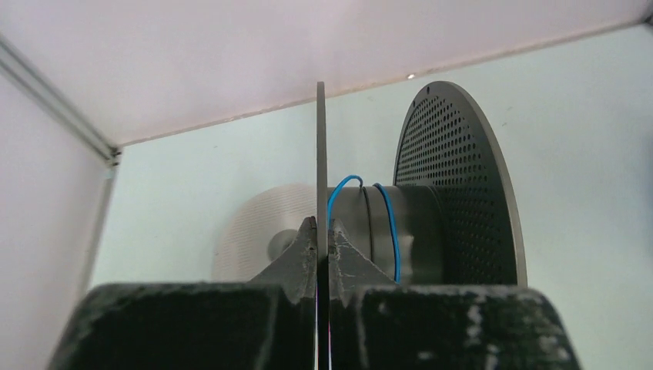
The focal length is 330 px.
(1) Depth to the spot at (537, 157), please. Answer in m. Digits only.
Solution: 0.533
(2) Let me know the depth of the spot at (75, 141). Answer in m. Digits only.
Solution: 0.638
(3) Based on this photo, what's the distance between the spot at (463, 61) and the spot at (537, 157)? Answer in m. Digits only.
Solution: 0.273
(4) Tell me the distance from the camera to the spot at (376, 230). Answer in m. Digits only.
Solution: 0.164
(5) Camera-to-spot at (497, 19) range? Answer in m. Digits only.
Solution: 0.637
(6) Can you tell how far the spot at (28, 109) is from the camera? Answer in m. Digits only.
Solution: 0.550
